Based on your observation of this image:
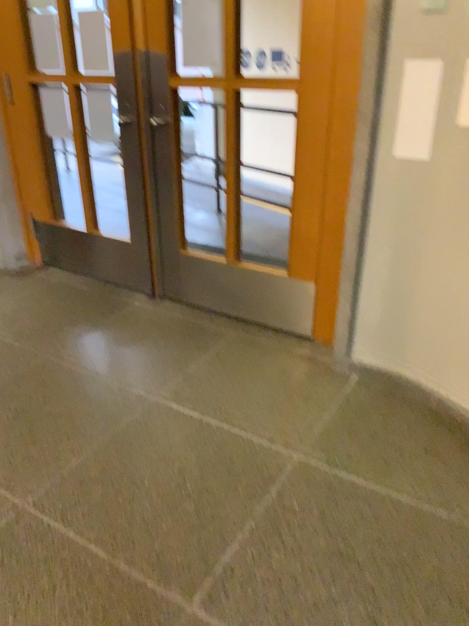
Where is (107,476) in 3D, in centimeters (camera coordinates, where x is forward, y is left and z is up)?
(182, 44, -60)

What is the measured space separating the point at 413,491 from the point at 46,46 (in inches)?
113

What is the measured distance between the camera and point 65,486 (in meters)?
1.79

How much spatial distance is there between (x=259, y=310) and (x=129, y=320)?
0.71m

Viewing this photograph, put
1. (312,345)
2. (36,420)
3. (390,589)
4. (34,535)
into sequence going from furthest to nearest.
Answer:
1. (312,345)
2. (36,420)
3. (34,535)
4. (390,589)

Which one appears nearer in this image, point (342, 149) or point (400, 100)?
point (400, 100)

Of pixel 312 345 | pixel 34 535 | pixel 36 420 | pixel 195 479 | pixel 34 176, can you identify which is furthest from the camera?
pixel 34 176

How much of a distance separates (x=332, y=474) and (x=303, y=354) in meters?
0.78

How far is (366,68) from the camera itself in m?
1.90

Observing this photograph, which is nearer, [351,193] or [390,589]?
[390,589]

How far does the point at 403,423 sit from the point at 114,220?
3062 mm

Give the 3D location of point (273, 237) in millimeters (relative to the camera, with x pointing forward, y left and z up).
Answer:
(4062, -313, 538)

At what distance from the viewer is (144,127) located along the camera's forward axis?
108 inches

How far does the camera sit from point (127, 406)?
218cm

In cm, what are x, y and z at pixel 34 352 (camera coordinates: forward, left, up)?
(257, 98, -23)

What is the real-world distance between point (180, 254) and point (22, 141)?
4.30 feet

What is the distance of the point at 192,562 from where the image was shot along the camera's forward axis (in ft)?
4.99

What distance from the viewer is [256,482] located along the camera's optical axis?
70.8 inches

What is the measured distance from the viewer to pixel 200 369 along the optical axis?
7.91 feet

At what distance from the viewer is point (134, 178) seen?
2.90 meters

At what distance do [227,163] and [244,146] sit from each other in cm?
157

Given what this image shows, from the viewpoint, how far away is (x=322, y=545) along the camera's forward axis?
1.57 metres

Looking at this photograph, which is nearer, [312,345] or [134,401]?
[134,401]
